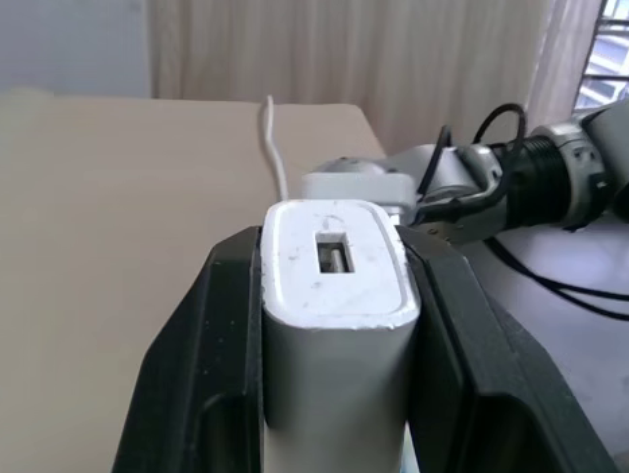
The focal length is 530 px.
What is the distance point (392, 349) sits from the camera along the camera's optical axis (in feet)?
0.240

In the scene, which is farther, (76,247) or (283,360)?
(76,247)

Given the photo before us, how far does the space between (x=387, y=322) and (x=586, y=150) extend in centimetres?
30.4

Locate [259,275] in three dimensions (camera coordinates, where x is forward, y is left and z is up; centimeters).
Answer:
(7.9, 0.8, -0.6)

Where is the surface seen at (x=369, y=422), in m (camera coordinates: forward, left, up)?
(0.079, -0.008, -0.027)

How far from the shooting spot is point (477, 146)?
1.115 ft

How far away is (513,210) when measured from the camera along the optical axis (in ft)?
1.092

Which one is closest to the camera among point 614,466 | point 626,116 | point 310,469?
point 614,466

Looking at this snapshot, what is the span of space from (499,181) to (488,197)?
1.4 centimetres

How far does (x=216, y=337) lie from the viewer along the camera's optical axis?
0.216 ft

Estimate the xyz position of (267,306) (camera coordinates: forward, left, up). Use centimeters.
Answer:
(7.4, 0.7, -1.0)

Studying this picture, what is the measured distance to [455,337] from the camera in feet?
0.222

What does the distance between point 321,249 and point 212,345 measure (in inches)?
1.20

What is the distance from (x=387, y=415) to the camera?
79 millimetres

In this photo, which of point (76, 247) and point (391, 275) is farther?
point (76, 247)

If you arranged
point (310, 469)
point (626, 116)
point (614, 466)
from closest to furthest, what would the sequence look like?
1. point (614, 466)
2. point (310, 469)
3. point (626, 116)

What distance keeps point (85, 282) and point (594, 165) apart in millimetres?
332

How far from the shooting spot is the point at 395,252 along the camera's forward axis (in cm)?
8.4

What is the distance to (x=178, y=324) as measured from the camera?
0.069 m

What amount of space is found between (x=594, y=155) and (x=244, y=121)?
1.443ft

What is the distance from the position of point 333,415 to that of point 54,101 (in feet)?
2.528

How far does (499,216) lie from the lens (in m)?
0.332
